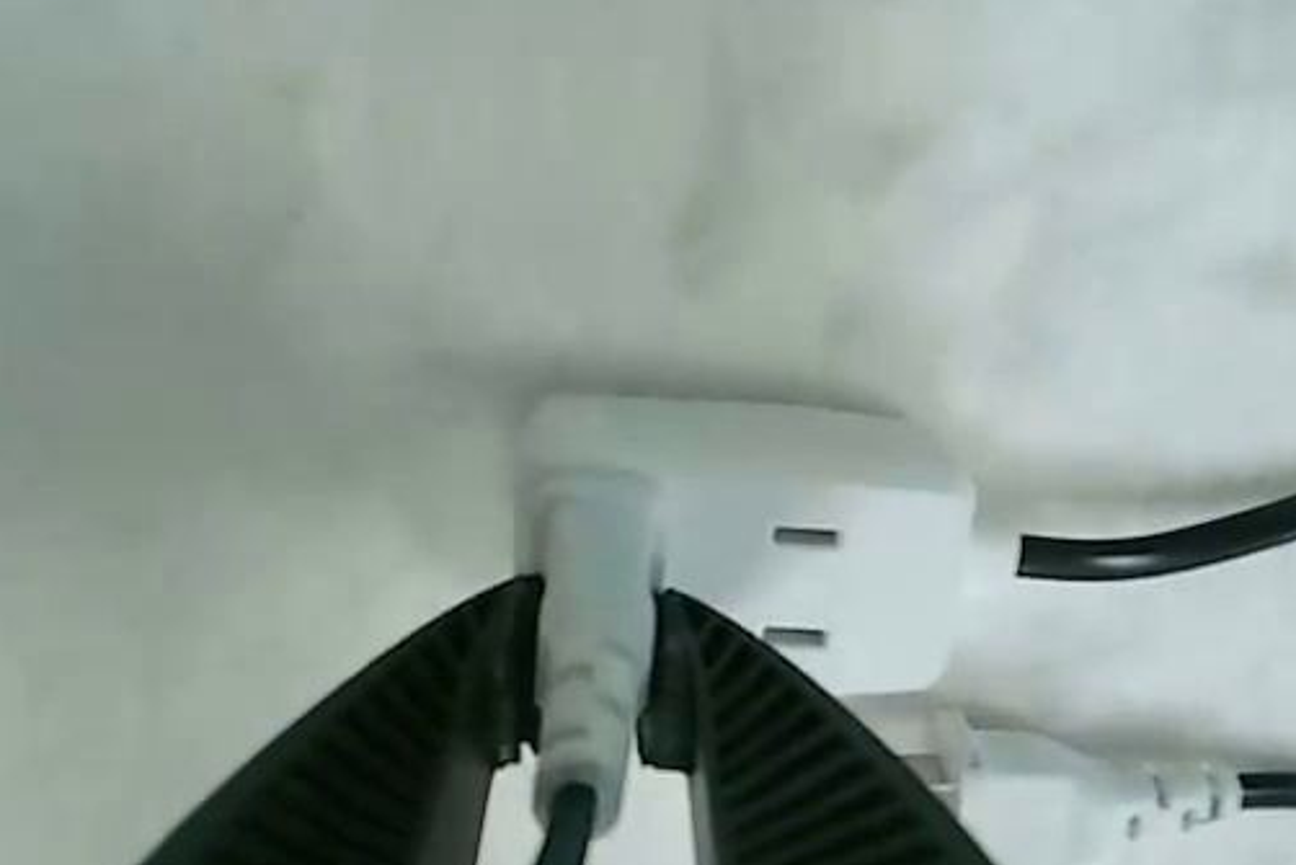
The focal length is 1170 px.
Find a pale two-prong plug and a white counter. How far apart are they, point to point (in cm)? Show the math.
Pale two-prong plug: pixel (589, 626), depth: about 12.3 cm
White counter: pixel (179, 161), depth: about 13.4 cm
Offset across the image: about 7.0 cm
Depth offset = 13.4 - 12.3 = 1.1 cm
Total distance = sqrt(offset across the image^2 + depth offset^2) = sqrt(7.0^2 + 1.1^2) = 7.1 cm
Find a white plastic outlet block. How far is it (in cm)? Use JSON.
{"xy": [827, 528], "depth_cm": 14.3}
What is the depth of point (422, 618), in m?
0.160
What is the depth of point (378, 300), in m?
0.141
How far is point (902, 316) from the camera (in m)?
0.144
